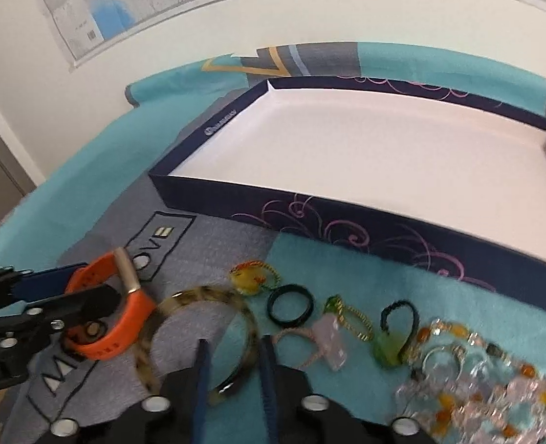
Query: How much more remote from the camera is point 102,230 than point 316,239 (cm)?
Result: approximately 5.9 cm
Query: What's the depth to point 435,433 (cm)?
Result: approximately 7.7 cm
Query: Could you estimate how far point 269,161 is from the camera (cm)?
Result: approximately 22.8 cm
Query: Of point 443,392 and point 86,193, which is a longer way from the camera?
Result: point 86,193
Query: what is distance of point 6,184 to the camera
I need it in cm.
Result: approximately 92.7 cm
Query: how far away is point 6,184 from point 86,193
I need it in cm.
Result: approximately 116.1 cm
